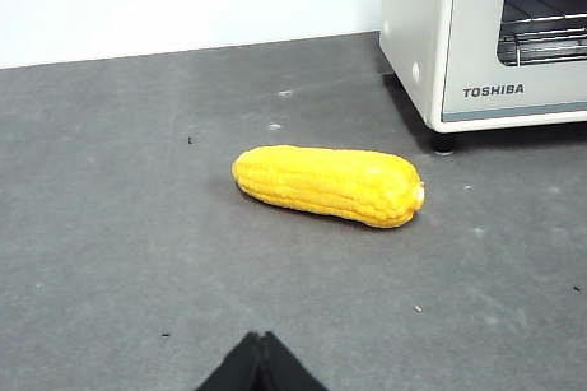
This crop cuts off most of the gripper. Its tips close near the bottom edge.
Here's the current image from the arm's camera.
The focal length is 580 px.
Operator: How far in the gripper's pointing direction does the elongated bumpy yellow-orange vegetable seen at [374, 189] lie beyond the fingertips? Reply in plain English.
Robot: Projected onto the approach axis, the distance from the fingertips to the elongated bumpy yellow-orange vegetable seen at [374, 189] comes to 22.6 centimetres.
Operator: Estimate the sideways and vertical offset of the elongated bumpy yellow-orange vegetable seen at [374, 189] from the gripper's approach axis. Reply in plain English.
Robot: To center the elongated bumpy yellow-orange vegetable seen at [374, 189] on the tool axis, the gripper moves 6.8 centimetres right and 2.3 centimetres down.
